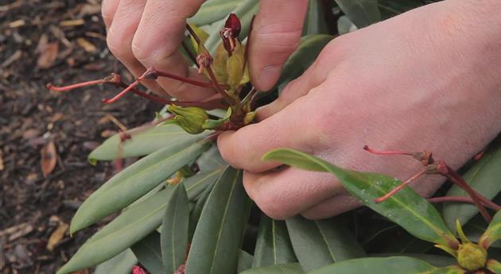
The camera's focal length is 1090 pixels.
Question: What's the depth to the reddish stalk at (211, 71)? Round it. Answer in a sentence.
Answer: The z-distance from the camera to the reddish stalk at (211, 71) is 18 in.

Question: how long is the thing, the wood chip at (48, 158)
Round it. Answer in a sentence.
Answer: The longest measurement of the wood chip at (48, 158) is around 1 in.

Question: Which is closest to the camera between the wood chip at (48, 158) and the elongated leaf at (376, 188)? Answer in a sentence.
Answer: Of the two, the wood chip at (48, 158) and the elongated leaf at (376, 188), the one nearest the camera is the elongated leaf.

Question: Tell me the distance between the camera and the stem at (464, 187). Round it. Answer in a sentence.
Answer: The range from the camera to the stem at (464, 187) is 16 in.

